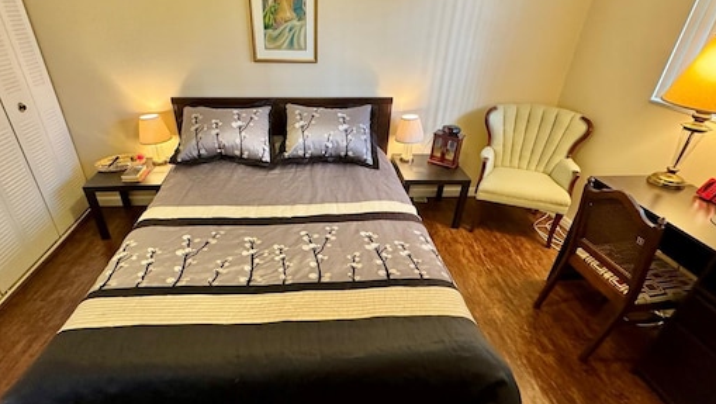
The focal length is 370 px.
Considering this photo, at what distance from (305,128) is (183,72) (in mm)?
962

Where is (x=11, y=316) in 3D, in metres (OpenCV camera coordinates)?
(-1.85, 0.61, 1.82)

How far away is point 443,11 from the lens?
2571 millimetres

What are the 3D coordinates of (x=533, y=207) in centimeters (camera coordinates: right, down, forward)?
(116, 4, 251)

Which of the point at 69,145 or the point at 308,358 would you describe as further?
the point at 69,145

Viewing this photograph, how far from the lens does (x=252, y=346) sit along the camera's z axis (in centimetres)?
110

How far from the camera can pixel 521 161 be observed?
2.87 meters

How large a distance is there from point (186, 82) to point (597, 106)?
284 cm

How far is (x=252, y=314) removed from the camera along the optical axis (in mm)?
1209

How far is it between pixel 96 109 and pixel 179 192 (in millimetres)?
1186

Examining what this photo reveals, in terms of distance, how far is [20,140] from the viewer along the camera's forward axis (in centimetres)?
207

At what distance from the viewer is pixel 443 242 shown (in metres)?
2.63

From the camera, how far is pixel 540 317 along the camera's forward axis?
2.06m

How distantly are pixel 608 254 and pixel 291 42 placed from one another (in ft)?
7.19

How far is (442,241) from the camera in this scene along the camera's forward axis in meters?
2.64

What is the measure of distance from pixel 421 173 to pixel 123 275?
1939mm

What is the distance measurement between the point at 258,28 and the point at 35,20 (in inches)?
53.3

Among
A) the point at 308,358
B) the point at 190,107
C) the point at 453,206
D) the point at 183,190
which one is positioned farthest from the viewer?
the point at 453,206

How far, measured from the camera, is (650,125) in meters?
2.27

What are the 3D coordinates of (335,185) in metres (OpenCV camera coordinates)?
(-0.14, -0.09, 2.10)

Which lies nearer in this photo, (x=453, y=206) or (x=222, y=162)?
(x=222, y=162)

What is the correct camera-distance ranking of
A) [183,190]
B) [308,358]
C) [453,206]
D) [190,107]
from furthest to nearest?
[453,206]
[190,107]
[183,190]
[308,358]
